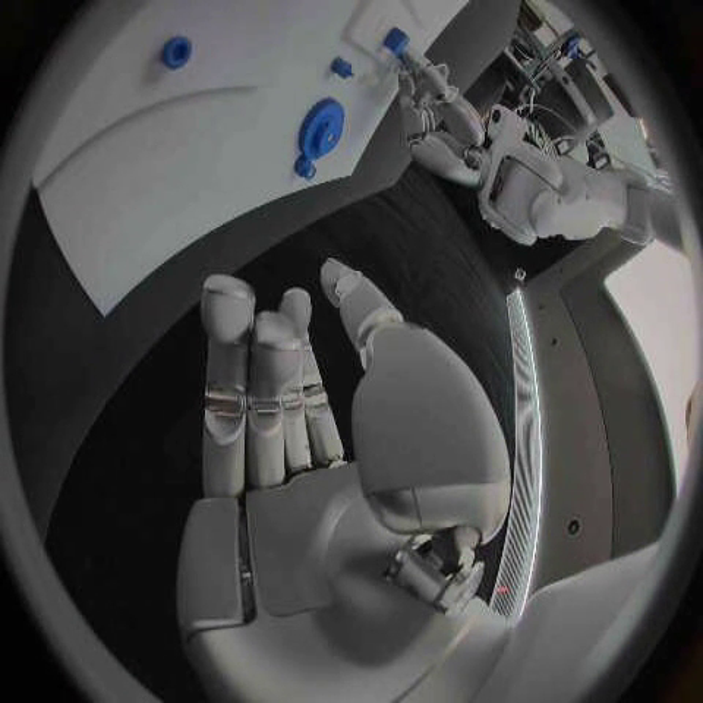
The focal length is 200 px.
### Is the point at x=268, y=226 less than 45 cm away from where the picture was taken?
yep

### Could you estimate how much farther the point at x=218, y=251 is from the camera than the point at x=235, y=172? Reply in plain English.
About 6.3 cm further away.

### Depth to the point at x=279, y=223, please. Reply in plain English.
Depth: 26.1 cm.

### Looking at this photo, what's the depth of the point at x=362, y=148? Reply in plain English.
It's roughly 26.2 cm from the lens.

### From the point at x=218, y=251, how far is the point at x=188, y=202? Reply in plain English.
Around 8.6 cm.

